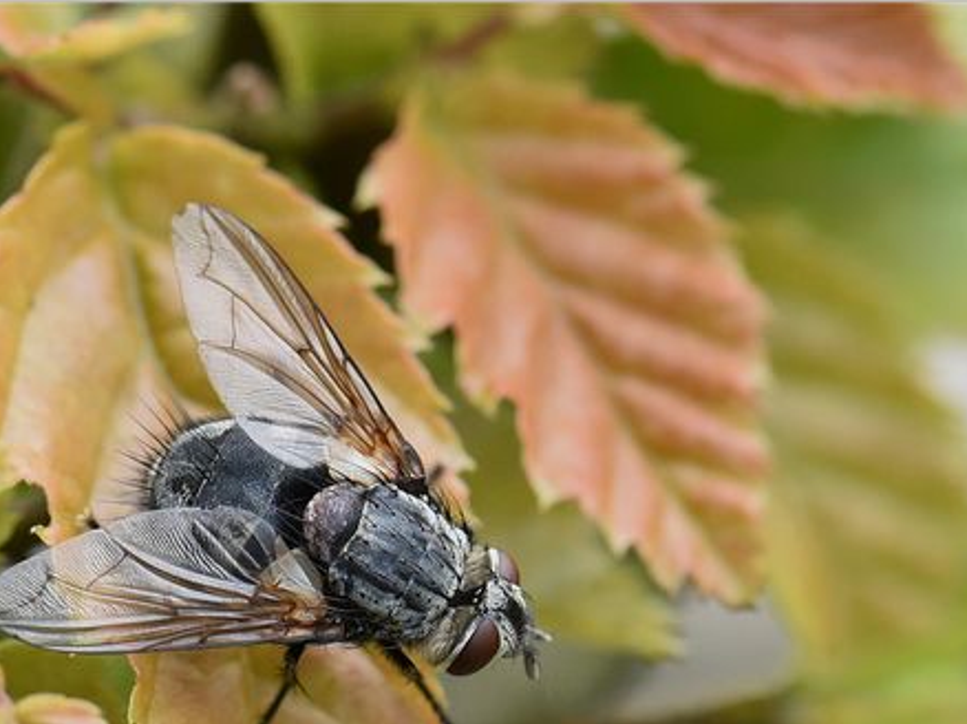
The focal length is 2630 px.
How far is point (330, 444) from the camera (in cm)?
7.2
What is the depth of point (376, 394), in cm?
7.2
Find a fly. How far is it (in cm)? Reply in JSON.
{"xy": [277, 508], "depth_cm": 7.0}
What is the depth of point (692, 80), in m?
0.091
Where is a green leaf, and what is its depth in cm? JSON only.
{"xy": [859, 466], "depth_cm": 8.7}
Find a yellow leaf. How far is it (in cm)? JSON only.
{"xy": [590, 310], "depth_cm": 7.8}
